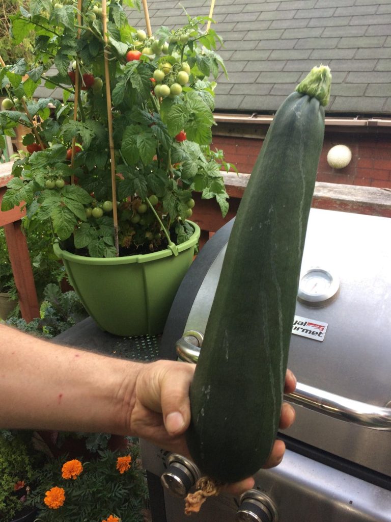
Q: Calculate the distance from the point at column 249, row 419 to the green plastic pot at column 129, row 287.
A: 2.0 feet.
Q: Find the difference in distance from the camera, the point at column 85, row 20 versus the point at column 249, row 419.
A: 1.3 feet.
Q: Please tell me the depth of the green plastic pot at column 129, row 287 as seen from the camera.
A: 5.0 feet.
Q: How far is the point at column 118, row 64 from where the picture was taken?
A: 4.9 feet.
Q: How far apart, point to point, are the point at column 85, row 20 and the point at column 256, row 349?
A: 2.8 feet.
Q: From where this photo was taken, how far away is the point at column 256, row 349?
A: 3.2 feet.
